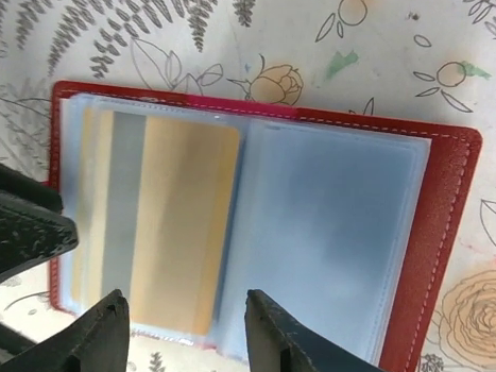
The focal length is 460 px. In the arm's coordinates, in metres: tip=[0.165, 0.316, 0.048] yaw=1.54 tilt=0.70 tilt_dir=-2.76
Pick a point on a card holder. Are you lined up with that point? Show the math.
Card holder: at (226, 204)
Where the gripper would land, going straight down: (217, 269)
Gap right in the image ≈ 0.003 m
Gap up in the image ≈ 0.026 m
Image right, in the arm's axes = (cos(yaw), sin(yaw)) = (cos(1.54), sin(1.54)) = (0.031, 1.000)
Image up, in the arm's axes = (-sin(yaw), cos(yaw)) = (-1.000, 0.031)
Move = gap right · image right + gap up · image up = 0.003 · (0.031, 1.000) + 0.026 · (-1.000, 0.031) = (-0.026, 0.004) m
Target = tip + move = (0.165, 0.316) + (-0.026, 0.004) = (0.139, 0.320) m
Distance to move = √((-0.026)² + 0.004²) = 0.026 m
Lined up (within 0.02 m)? 0.026 ≥ 0.02, so no
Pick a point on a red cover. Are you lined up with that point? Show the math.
Red cover: at (451, 154)
Where the gripper would land, going straight down: (217, 269)
Gap right in the image ≈ 0.080 m
Gap up in the image ≈ 0.045 m
Image right, in the arm's axes = (cos(yaw), sin(yaw)) = (cos(1.54), sin(1.54)) = (0.031, 1.000)
Image up, in the arm's axes = (-sin(yaw), cos(yaw)) = (-1.000, 0.031)
Move = gap right · image right + gap up · image up = 0.080 · (0.031, 1.000) + 0.045 · (-1.000, 0.031) = (-0.043, 0.081) m
Target = tip + move = (0.165, 0.316) + (-0.043, 0.081) = (0.122, 0.397) m
Distance to move = √((-0.043)² + 0.081²) = 0.092 m
Lined up (within 0.02 m)? 0.092 ≥ 0.02, so no
